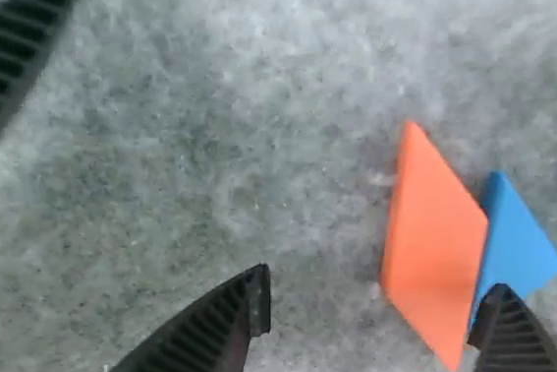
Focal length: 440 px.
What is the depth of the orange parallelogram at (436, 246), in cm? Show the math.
True size ≈ 2.6 cm
Opposite edges: (386, 238), (481, 254)
Apparent size = √((481 - 386)² + (254 - 238)²) = 96 px
Depth = focal length × true size / apparent size = 440 × 2.6 / 96 = 11.9 cm
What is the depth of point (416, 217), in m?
0.121
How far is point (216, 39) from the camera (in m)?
0.118
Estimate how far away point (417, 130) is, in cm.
11.7
